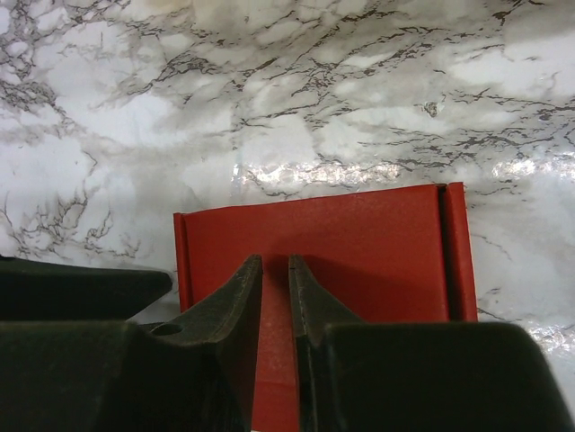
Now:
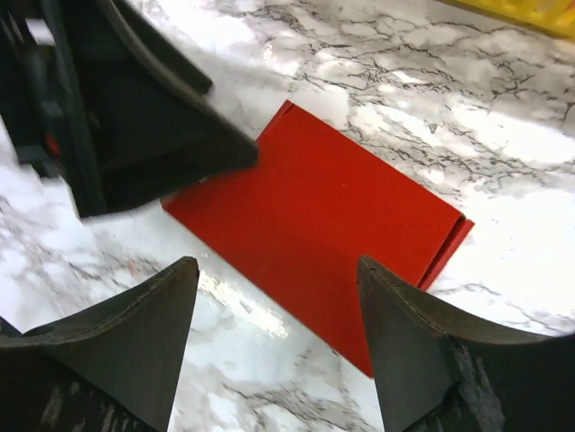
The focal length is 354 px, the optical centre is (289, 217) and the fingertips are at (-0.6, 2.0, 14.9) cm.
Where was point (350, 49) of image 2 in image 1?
[280, 62]
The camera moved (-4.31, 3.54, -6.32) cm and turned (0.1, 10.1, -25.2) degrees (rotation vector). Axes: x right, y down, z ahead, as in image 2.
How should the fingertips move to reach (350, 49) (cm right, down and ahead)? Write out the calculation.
Same point in image 1: (280, 62)
Lens distortion: small
Corrected for the turn = (280, 62) rotated by (-0.1, -10.1, 25.2) degrees = (286, 60)
Disparity in x = 286 - 350 = -64 px
Pixels from centre = 286 - 289 = -3 px
Depth = (focal length * move right - pixels from centre * move ahead) / disparity = (354 * (-4.31) - (-3) * (-6.32)) / (-64) = (-1525.74 - 18.96) / (-64) = -1544.7 / (-64) = 24.1 cm
Right of the camera = (x - centre x) * depth / focal length = (350 - 289) * 24.1 / 354 = 4.2 cm
Down from the camera = (y - centre y) * depth / focal length = (49 - 217) * 24.1 / 354 = -11.4 cm
Offset = (right, down, depth) - fingertips = (4.2, -11.4, 24.1) - (-0.6, 2.0, 14.9) = (4.8, -13.4, 9.2) cm
Between the fingers? no
